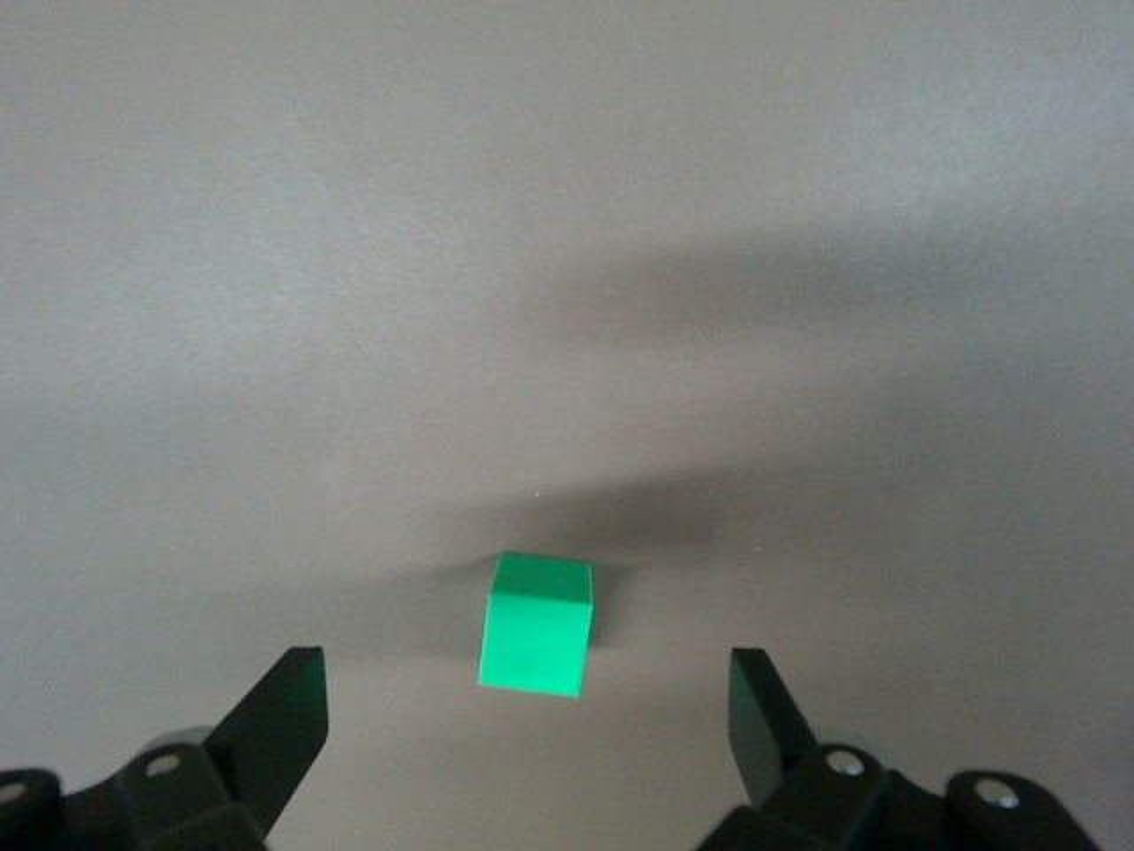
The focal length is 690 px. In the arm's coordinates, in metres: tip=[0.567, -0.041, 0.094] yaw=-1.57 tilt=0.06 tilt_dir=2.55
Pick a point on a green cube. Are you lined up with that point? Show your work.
Green cube: at (541, 598)
Going straight down, the gripper lands at: (545, 604)
Error right in the picture ≈ -0.002 m
Error up in the picture ≈ 0.002 m
Picture right, in the arm's axes = (cos(yaw), sin(yaw)) = (cos(-1.57), sin(-1.57)) = (0.001, -1.000)
Picture up, in the arm's axes = (-sin(yaw), cos(yaw)) = (1.000, 0.001)
Move = error right * picture right + error up * picture up = -0.002 * (0.001, -1.000) + 0.002 * (1.000, 0.001) = (0.002, 0.002) m
Goal = tip + move = (0.567, -0.041) + (0.002, 0.002) = (0.569, -0.039) m
Distance to move = sqrt(0.002^2 + 0.002^2) = 0.003 m
Lined up (within 0.02 m)? 0.003 < 0.02, so yes
